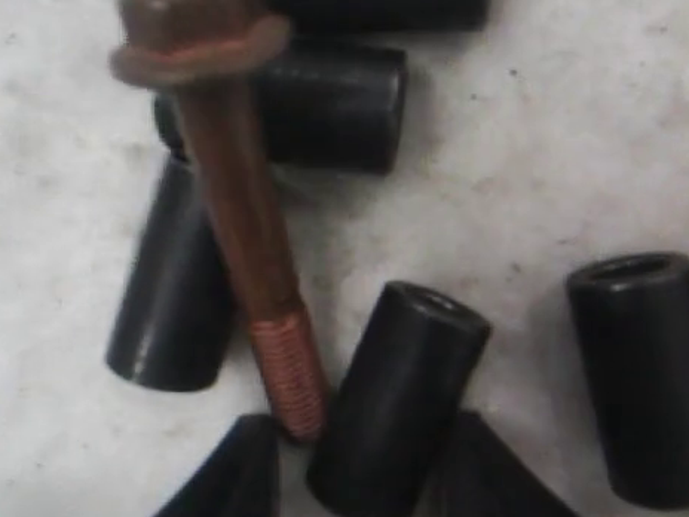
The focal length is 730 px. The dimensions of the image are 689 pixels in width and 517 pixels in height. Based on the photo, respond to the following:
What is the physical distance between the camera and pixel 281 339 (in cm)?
10.1

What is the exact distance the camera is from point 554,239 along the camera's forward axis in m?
0.108

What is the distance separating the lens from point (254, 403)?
11.8 centimetres

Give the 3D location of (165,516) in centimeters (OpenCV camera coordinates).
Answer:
(-2.1, 3.0, 8.5)

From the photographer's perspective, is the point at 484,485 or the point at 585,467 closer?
the point at 484,485

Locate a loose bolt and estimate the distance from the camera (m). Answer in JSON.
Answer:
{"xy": [230, 164], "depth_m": 0.088}

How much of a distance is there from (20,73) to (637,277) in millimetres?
94

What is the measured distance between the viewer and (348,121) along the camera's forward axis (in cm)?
9.5

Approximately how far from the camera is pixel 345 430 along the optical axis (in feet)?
0.344

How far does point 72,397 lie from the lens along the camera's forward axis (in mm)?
120

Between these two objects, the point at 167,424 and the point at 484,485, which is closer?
the point at 484,485

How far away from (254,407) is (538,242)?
0.052 meters

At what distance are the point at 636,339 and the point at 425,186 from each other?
1.44 inches

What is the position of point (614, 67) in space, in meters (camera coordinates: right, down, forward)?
(0.038, -0.027, 0.103)

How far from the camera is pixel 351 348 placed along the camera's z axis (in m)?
0.115

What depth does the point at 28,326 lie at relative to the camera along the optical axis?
11.9cm

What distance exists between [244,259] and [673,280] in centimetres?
5.5
